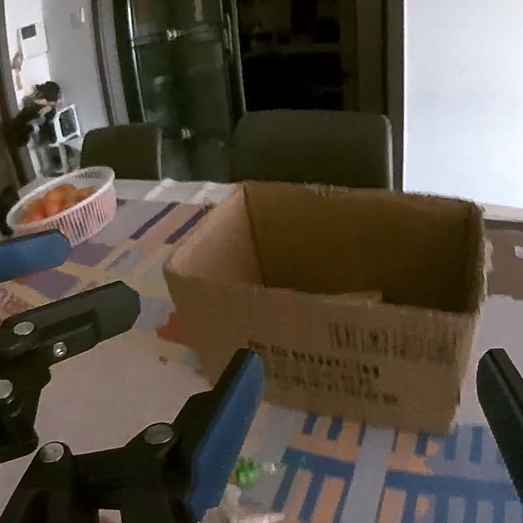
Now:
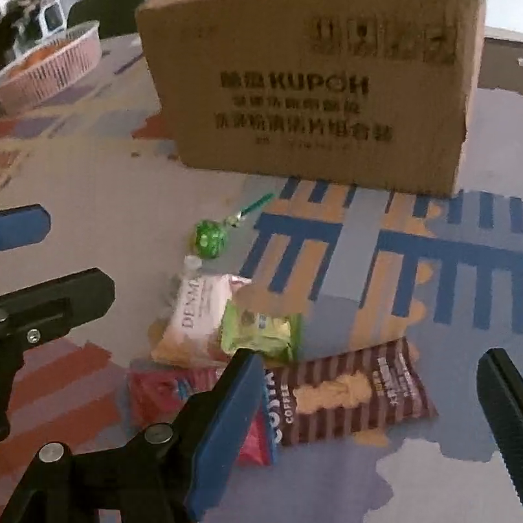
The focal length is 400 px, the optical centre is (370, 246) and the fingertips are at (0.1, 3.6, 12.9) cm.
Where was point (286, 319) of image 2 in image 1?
out of view
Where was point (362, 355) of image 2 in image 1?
out of view
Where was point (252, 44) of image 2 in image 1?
[276, 325]
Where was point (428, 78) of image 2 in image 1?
[429, 371]
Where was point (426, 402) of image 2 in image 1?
out of view
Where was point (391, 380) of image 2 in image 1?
out of view
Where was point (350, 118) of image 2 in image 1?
[363, 386]
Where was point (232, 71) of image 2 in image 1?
[258, 341]
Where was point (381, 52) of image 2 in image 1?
[390, 352]
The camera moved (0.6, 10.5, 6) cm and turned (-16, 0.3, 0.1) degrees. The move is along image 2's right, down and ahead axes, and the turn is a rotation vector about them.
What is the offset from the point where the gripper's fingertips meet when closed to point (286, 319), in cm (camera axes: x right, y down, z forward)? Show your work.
In image 1: out of view, so can't triangulate
Depth ≈ 21.0 cm
Right of the camera = (x - centre x) · depth / focal length = (286 - 370) · 21.0 / 400 = -4.4 cm
Down from the camera = (y - centre y) · depth / focal length = (319 - 246) · 21.0 / 400 = 3.8 cm
Offset = (right, down, depth) - fingertips = (-4.4, 3.8, 21.0) - (0.1, 3.6, 12.9) = (-4.5, 0.2, 8.1) cm
Between the fingers? no
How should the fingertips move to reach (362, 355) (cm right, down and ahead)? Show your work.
In image 1: out of view, so can't triangulate
Depth ≈ 19.8 cm
Right of the camera = (x - centre x) · depth / focal length = (362 - 370) · 19.8 / 400 = -0.4 cm
Down from the camera = (y - centre y) · depth / focal length = (355 - 246) · 19.8 / 400 = 5.4 cm
Offset = (right, down, depth) - fingertips = (-0.4, 5.4, 19.8) - (0.1, 3.6, 12.9) = (-0.5, 1.8, 6.9) cm
Between the fingers? no
